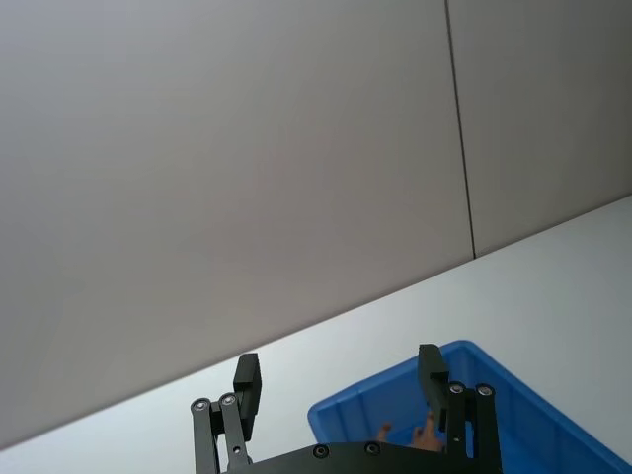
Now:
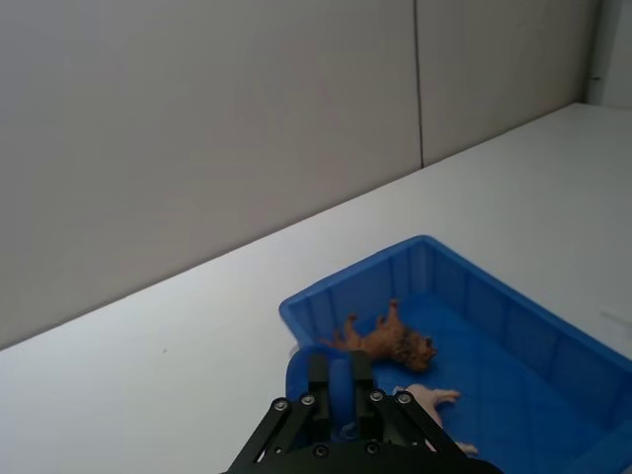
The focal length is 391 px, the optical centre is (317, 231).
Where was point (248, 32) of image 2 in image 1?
[297, 140]
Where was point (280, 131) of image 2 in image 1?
[326, 226]
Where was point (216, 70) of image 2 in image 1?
[267, 174]
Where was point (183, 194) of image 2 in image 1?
[232, 284]
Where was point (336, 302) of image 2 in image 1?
[368, 410]
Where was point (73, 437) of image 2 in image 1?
out of view
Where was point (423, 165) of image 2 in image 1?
[475, 255]
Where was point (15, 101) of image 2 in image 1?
[97, 205]
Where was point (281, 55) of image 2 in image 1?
[328, 159]
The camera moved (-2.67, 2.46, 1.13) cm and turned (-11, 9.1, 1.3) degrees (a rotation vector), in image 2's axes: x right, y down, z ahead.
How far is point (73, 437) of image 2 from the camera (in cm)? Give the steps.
Match in image 1: out of view, so can't triangulate
Estimated depth: about 35.0 cm
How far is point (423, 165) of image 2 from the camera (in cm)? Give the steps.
Match in image 1: (475, 255)
Lens distortion: small
With the camera's turn undone = (475, 255) rotated by (11, -9.1, -1.3) degrees = (407, 177)
Shift in x = 407 - 423 = -16 px
Pixels from centre = 407 - 317 = 90 px
Depth = (focal length * move right - pixels from centre * move ahead) / shift = (391 * (-2.67) - 90 * 1.13) / (-16) = (-1043.97 - 101.7) / (-16) = -1145.67 / (-16) = 71.6 cm
